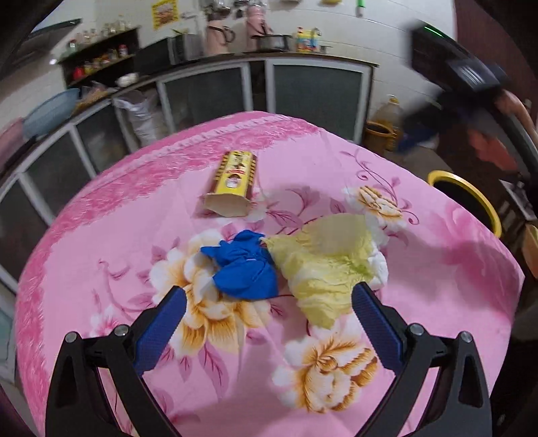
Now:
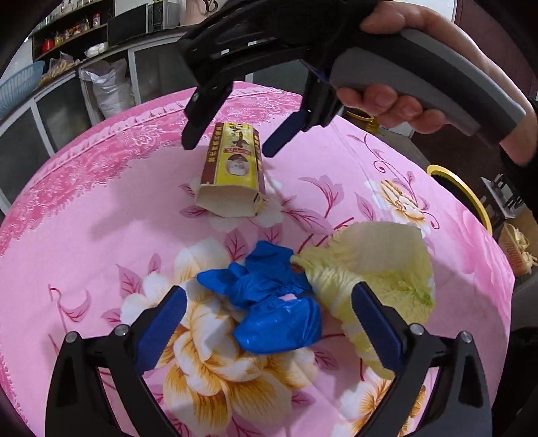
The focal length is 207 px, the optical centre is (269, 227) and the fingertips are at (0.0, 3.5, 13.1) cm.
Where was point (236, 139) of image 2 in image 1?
[237, 163]
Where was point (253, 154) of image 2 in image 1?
[247, 173]
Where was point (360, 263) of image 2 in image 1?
[321, 248]
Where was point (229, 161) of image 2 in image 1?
[227, 179]
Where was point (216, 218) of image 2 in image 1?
[220, 217]
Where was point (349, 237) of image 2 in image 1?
[313, 229]
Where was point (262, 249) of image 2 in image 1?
[243, 234]
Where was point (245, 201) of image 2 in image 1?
[238, 205]
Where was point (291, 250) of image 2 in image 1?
[263, 235]
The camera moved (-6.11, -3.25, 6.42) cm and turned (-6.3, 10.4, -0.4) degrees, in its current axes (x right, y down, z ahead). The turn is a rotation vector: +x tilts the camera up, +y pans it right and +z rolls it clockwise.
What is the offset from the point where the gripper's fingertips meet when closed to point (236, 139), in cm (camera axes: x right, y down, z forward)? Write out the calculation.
Match in image 1: (237, 163)
Lens distortion: small
Without the rotation = (237, 163) rotated by (6.3, -10.4, 0.4) degrees = (195, 133)
Disparity in x = 195 - 236 = -41 px
Pixels from centre = 195 - 269 = -74 px
Depth = (focal length * move right - pixels from centre * move ahead) / disparity = (207 * (-6.11) - (-74) * 6.42) / (-41) = (-1264.77 - (-475.08)) / (-41) = -789.69 / (-41) = 19.3 cm
Right of the camera ≈ -3.2 cm
Down from the camera ≈ -8.9 cm
From the fingertips = (right, down, depth) - fingertips = (-3.2, -8.9, 19.3) - (0.0, 3.5, 13.1) = (-3.2, -12.4, 6.2) cm
Would the fingertips close on that exact spot? no
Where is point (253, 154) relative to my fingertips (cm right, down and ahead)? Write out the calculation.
Match in image 1: (247, 173)
Lens distortion: small
Without the rotation = (247, 173) rotated by (6.3, -10.4, 0.4) degrees = (207, 145)
Disparity in x = 207 - 253 = -46 px
Pixels from centre = 207 - 269 = -62 px
Depth = (focal length * move right - pixels from centre * move ahead) / disparity = (207 * (-6.11) - (-62) * 6.42) / (-46) = (-1264.77 - (-398.04)) / (-46) = -866.73 / (-46) = 18.8 cm
Right of the camera ≈ -1.5 cm
Down from the camera ≈ -7.0 cm
From the fingertips = (right, down, depth) - fingertips = (-1.5, -7.0, 18.8) - (0.0, 3.5, 13.1) = (-1.5, -10.5, 5.7) cm
Would the fingertips close on that exact spot? no
